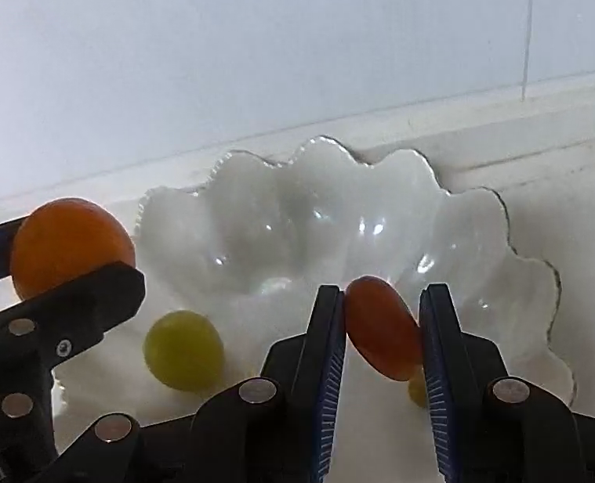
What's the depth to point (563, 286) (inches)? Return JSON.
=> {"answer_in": 11}
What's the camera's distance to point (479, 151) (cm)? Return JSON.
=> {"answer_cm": 36}
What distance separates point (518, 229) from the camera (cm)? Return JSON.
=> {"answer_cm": 32}
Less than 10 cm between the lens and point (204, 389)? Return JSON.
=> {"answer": false}
